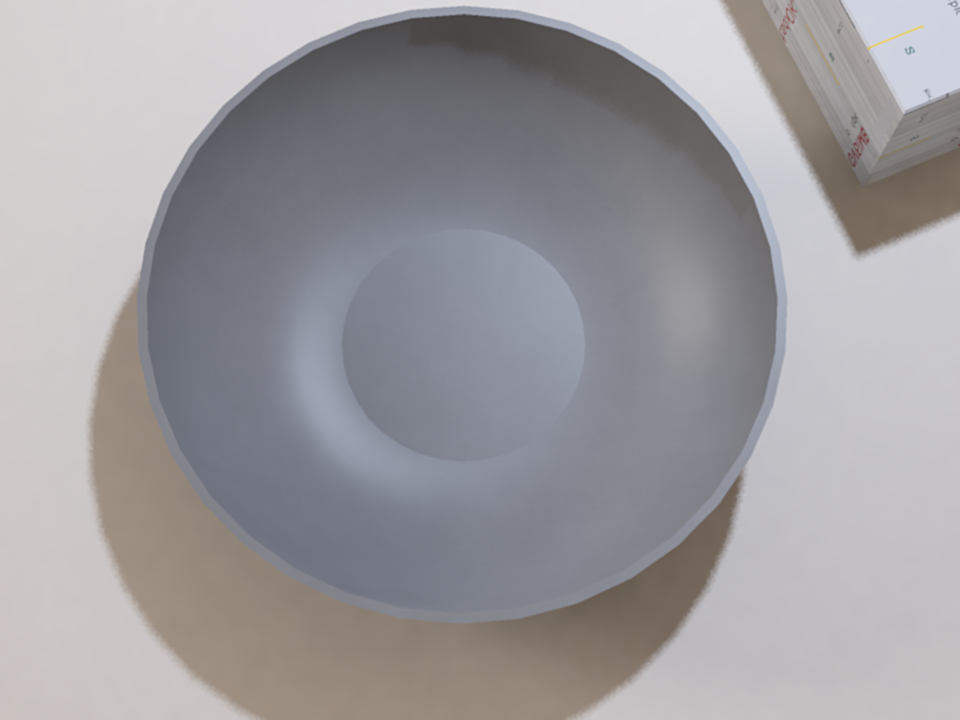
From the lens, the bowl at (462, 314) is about 55 cm away.
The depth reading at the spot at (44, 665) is 53 cm.
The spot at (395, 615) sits 48 cm from the camera.
